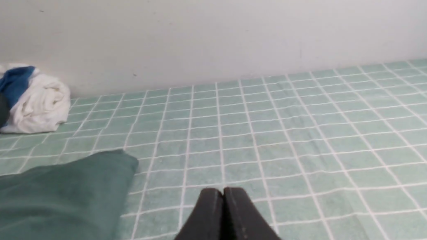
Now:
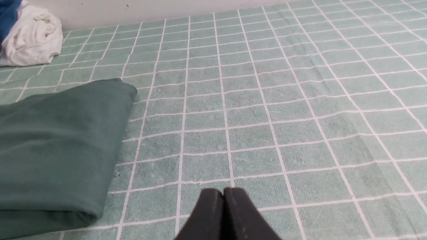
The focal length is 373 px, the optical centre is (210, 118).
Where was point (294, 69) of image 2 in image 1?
[293, 142]
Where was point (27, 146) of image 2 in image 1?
[27, 222]
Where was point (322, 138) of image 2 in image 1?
[320, 217]
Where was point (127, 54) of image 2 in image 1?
[131, 123]
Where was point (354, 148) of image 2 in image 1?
[351, 229]
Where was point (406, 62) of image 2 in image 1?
[401, 138]
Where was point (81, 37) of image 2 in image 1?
[88, 104]
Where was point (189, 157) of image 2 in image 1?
hidden
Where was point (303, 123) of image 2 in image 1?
[301, 199]
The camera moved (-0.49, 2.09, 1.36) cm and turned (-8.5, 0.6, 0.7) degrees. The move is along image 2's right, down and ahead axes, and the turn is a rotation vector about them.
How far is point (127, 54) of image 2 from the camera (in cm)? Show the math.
In image 1: (131, 123)
Lens distortion: small
Without the rotation = (131, 123) rotated by (8.5, -0.6, -0.7) degrees = (126, 68)
Shift in y = 68 − 54 = 14 px
Pixels from centre = 68 − 118 = -50 px
Depth = (focal length × move down − pixels from centre × move ahead) ÷ shift = (373 × 2.09 − (-50) × 1.36) ÷ 14 = (779.57 − (-68)) ÷ 14 = 847.57 ÷ 14 = 60.5 cm
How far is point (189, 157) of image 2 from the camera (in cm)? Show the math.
In image 1: hidden, so can't triangulate
Depth by eye ≈ 37.8 cm
